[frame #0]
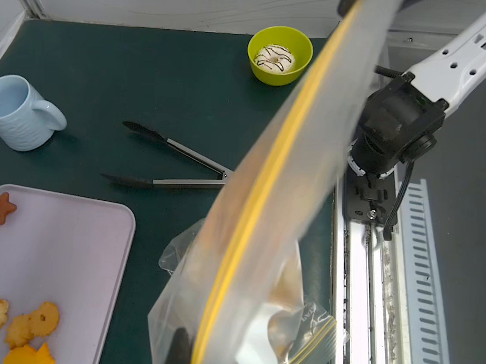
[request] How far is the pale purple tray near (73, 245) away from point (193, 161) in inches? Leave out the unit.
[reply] 9.0
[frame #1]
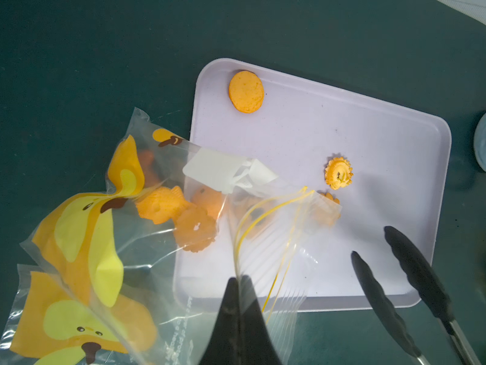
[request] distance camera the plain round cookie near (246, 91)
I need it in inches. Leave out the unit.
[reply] 8.9
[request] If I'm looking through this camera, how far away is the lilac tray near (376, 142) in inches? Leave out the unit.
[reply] 11.3
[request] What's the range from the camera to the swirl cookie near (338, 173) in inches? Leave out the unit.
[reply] 10.7
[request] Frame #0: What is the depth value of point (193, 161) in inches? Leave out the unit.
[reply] 19.1
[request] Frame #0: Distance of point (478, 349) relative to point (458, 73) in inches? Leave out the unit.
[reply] 12.2
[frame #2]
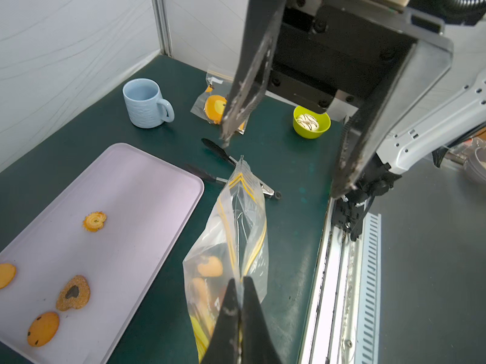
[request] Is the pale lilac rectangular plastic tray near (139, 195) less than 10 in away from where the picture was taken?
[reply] No.
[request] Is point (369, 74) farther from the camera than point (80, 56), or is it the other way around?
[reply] point (80, 56)
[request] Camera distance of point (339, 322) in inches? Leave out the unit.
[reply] 15.6
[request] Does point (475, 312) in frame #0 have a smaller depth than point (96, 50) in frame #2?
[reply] Yes.
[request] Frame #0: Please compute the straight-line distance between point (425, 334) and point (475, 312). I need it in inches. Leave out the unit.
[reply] 2.8
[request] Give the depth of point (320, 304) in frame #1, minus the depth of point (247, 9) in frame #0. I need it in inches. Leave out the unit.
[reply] -13.4
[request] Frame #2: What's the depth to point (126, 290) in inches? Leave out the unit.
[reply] 14.6
